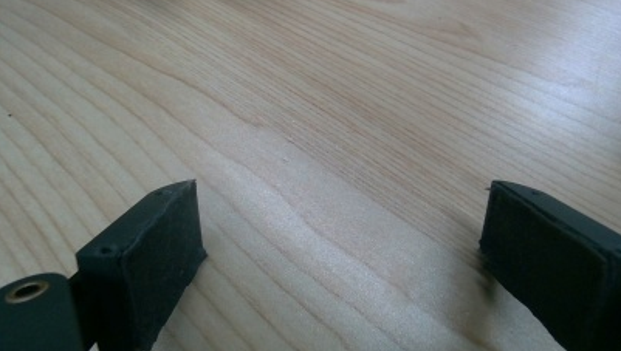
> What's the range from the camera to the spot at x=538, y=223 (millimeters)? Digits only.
71
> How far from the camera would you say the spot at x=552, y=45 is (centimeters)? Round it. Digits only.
14
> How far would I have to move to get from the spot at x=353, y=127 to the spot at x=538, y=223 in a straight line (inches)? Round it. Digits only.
3
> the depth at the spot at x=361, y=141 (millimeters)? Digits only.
118
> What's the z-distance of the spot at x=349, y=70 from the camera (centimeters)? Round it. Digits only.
14
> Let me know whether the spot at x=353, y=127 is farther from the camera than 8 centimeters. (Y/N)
Y
